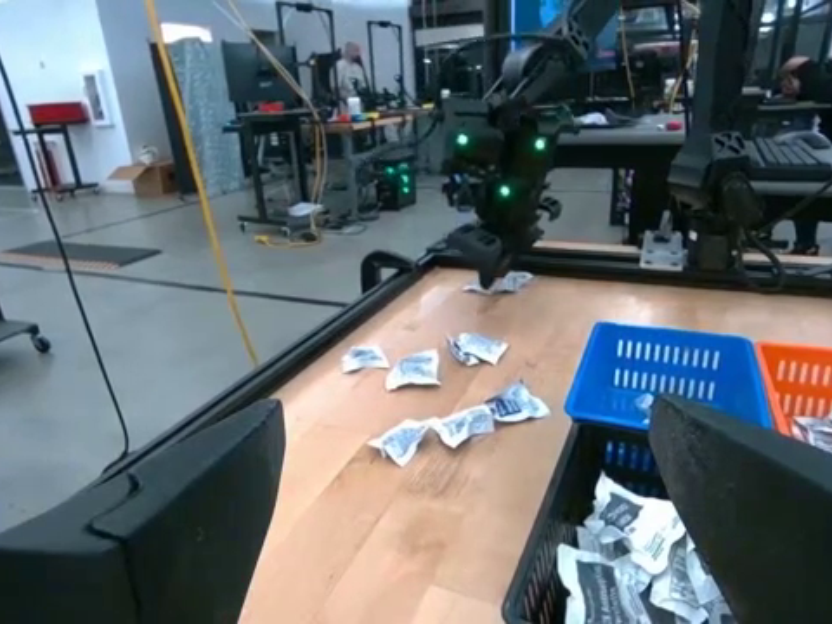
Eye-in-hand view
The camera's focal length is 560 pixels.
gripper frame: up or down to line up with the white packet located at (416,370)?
down
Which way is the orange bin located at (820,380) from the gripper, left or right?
right
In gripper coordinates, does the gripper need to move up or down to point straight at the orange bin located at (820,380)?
down
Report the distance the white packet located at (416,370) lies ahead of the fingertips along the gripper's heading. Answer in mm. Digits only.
385
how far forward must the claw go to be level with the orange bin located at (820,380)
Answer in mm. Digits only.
277
